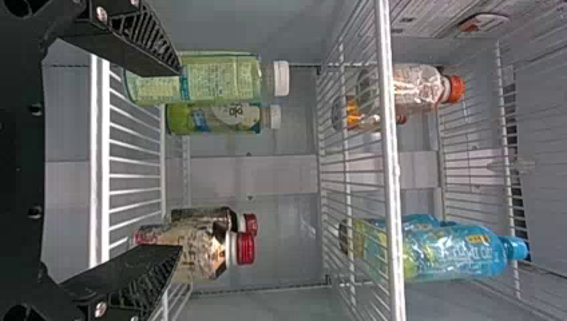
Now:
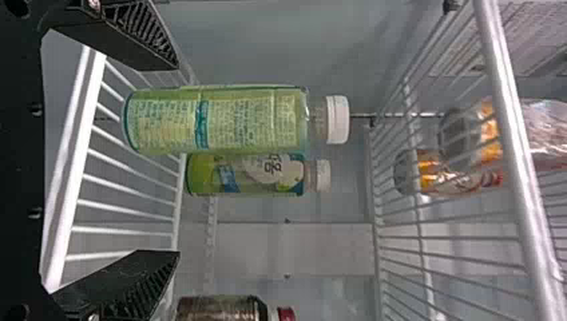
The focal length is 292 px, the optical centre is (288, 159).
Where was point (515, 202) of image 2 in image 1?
[382, 134]
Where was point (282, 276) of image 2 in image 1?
[246, 197]
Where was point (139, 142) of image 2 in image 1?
[137, 96]
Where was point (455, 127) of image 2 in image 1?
[364, 83]
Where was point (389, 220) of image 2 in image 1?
[328, 150]
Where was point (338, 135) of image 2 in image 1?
[282, 90]
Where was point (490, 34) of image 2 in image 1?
[380, 23]
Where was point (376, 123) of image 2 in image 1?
[321, 72]
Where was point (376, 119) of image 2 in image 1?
[321, 68]
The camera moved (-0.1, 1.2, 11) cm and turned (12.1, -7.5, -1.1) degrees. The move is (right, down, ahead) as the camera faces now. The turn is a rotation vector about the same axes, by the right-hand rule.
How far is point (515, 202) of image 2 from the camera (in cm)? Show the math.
Same point in image 1: (382, 134)
Lens distortion: small
With the camera's turn undone = (382, 134) rotated by (-12.1, 7.5, 1.1) degrees = (427, 199)
Parallax in x = 427 - 515 = -88 px
Pixels from centre = 427 - 288 = 139 px
Depth = (focal length · move right - pixels from centre · move ahead) / parallax = (292 · (-0.1) - 139 · 11) / (-88) = (-29.2 - 1529) / (-88) = -1558.2 / (-88) = 17.7 cm
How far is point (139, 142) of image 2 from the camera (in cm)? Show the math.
Same point in image 1: (137, 96)
Lens distortion: small
With the camera's turn undone = (137, 96) rotated by (-12.1, 7.5, 1.1) degrees = (186, 158)
Parallax in x = 186 - 139 = 47 px
Pixels from centre = 186 - 288 = -102 px
Depth = (focal length · move right - pixels from centre · move ahead) / parallax = (292 · (-0.1) - (-102) · 11) / 47 = (-29.2 - (-1122)) / 47 = 1092.8 / 47 = 23.3 cm
